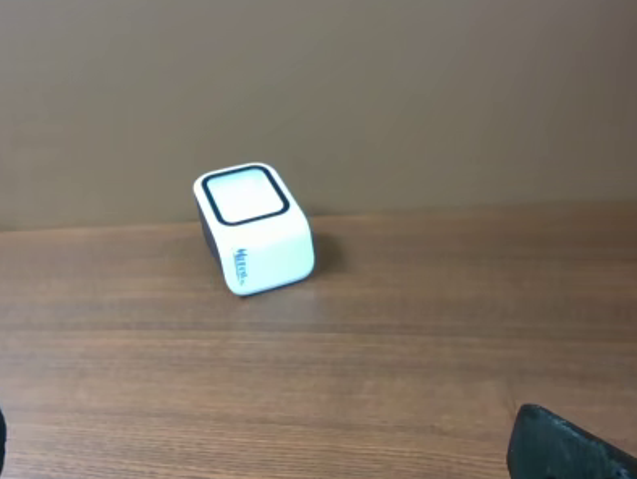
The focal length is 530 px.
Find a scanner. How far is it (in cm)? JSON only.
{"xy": [254, 228], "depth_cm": 48.6}
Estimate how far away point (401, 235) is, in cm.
56.3
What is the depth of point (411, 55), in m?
0.535
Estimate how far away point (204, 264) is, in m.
0.565
